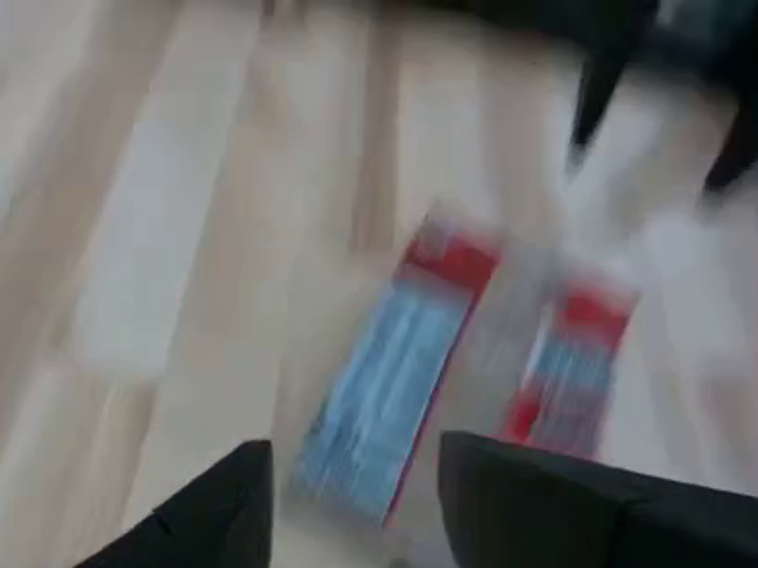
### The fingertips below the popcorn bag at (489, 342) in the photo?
Yes.

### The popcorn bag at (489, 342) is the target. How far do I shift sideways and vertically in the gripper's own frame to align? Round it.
Move 7 cm to the right and 3 cm down.

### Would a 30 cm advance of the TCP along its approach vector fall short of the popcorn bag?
No.

